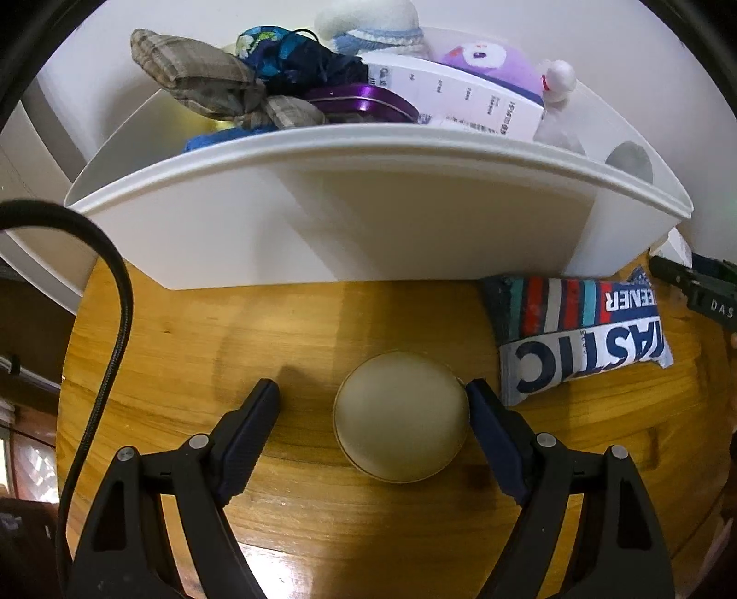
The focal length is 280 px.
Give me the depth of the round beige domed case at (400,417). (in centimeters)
about 10.1 cm
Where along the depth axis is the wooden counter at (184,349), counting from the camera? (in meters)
about 0.125 m
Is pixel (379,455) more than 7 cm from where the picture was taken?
yep
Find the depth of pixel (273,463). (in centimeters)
about 10.8 cm
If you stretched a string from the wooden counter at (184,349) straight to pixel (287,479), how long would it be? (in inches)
about 3.3 in
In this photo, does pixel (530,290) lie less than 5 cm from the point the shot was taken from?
nope
